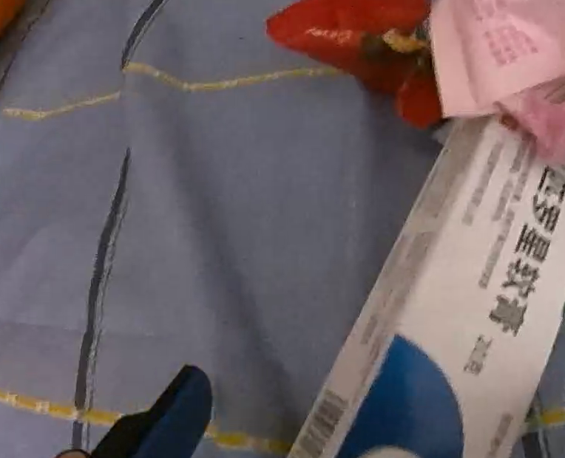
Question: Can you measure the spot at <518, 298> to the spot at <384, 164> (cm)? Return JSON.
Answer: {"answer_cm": 7.6}

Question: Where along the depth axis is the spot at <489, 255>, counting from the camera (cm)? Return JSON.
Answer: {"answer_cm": 10.6}

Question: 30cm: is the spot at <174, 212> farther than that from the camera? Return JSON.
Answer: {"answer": false}

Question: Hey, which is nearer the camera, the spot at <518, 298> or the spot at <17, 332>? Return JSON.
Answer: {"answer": "spot at <518, 298>"}

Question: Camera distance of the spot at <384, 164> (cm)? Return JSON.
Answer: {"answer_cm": 16.3}

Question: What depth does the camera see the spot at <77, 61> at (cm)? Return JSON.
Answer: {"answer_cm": 25.7}

